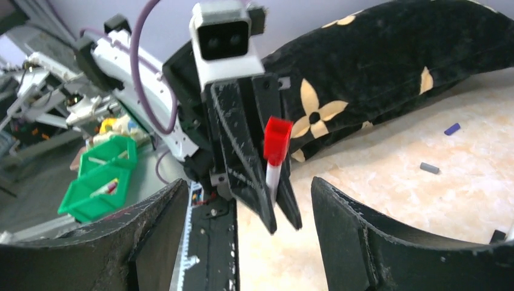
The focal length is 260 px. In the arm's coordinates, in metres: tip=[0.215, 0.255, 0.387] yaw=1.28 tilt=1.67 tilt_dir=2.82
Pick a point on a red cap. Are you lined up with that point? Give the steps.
Red cap: pixel (279, 127)
Going straight down, the gripper lands at: (270, 217)
Offset right in the picture ~ 0.024 m
Offset up in the picture ~ 0.014 m
Picture right, in the arm's axes = (cos(yaw), sin(yaw)) = (cos(1.28), sin(1.28)) = (0.287, 0.958)
Picture up, in the arm's axes = (-sin(yaw), cos(yaw)) = (-0.958, 0.287)
Move = offset right * picture right + offset up * picture up = 0.024 * (0.287, 0.958) + 0.014 * (-0.958, 0.287) = (-0.007, 0.027) m
Goal = tip + move = (0.215, 0.255) + (-0.007, 0.027) = (0.208, 0.282) m
Distance to move = sqrt((-0.007)**2 + 0.027**2) = 0.028 m
Lined up (within 0.02 m)? 0.028 >= 0.02, so no
